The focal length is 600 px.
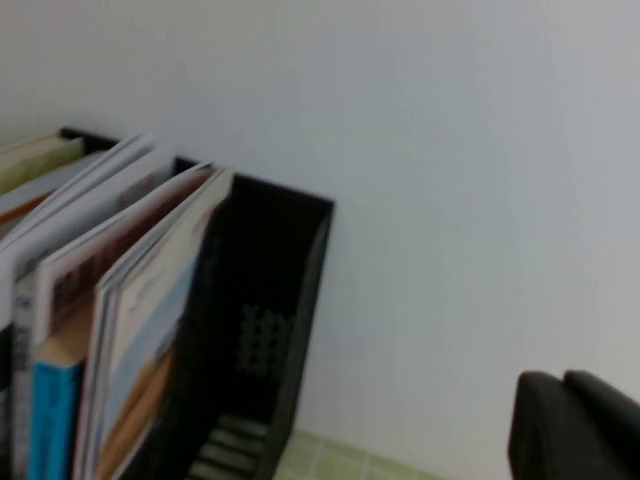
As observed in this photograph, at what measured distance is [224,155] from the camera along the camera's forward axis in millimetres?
525

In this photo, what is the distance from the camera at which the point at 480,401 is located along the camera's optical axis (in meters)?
0.58

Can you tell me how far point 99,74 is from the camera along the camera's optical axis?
1.698 ft

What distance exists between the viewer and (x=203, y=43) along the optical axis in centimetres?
48.9

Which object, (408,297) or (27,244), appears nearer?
(27,244)

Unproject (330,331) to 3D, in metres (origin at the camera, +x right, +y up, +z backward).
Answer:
(0.018, -0.081, -0.582)

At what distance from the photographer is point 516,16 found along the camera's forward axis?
435mm

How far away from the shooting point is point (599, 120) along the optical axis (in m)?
0.45

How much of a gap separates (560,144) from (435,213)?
108 millimetres

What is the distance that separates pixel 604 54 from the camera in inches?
17.10

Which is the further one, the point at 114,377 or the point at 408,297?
the point at 408,297

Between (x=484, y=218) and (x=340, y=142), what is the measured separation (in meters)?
0.13

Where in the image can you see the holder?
(300, 280)

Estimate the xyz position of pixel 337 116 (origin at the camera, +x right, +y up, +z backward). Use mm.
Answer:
(21, 106, -490)

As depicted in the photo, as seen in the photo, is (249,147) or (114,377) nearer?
(114,377)

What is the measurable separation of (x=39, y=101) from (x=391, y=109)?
31.0cm

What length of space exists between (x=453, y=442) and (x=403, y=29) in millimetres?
398

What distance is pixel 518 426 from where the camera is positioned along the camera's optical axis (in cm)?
11.3
